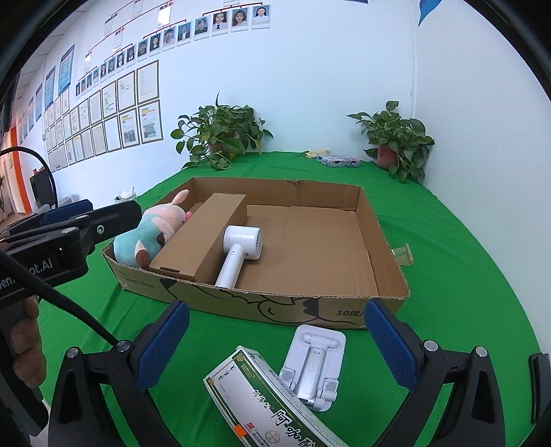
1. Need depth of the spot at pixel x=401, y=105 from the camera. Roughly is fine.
891 millimeters
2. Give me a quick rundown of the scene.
A large open cardboard box sits on a green-covered table, holding a plush toy, a brown carton and a white hammer-shaped object. In front of it are a printed box and a white plastic item, with blue-padded gripper jaws at the bottom of the view. Behind are two potted plants and a white wall with rows of portraits and framed documents.
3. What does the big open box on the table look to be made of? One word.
Cardboard
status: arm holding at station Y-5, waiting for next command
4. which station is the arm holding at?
Station Y-5
